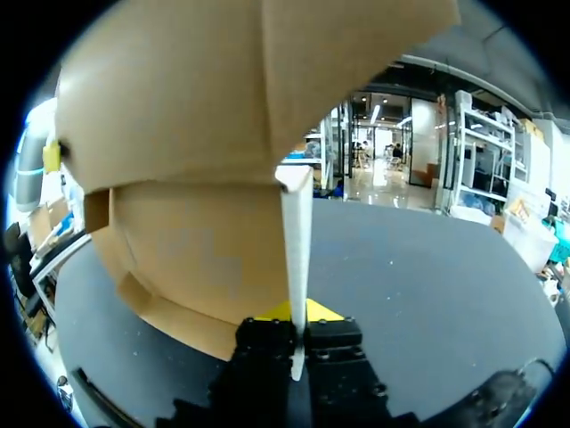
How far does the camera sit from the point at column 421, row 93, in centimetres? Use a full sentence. From where the picture was taken, the point at column 421, row 93 is about 290.3 centimetres away.
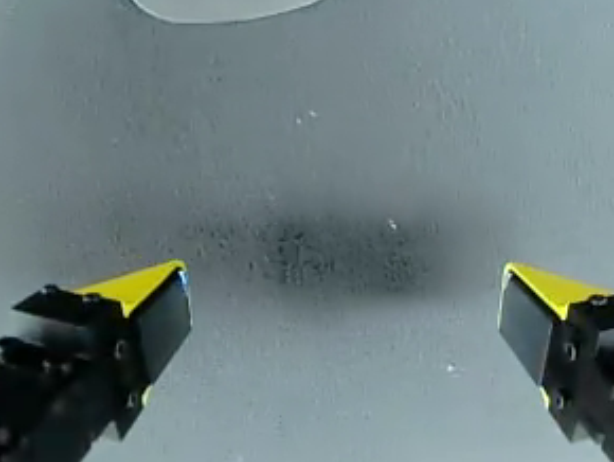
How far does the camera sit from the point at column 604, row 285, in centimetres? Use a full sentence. From where the picture was taken, the point at column 604, row 285 is about 13.0 centimetres away.
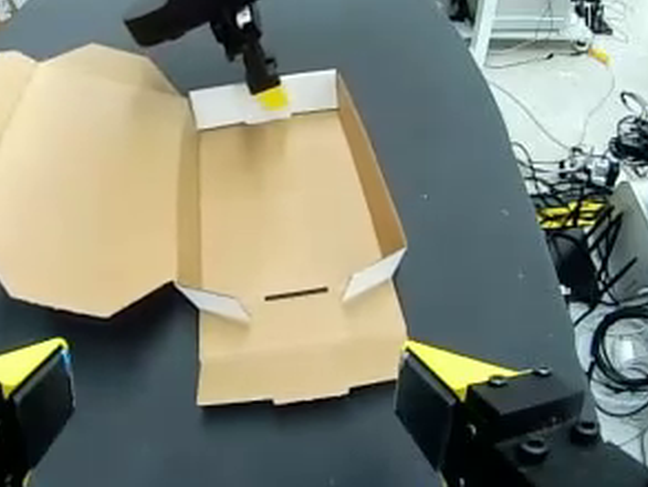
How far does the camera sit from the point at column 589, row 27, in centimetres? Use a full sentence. From where the picture was taken, the point at column 589, row 27 is about 191.0 centimetres away.
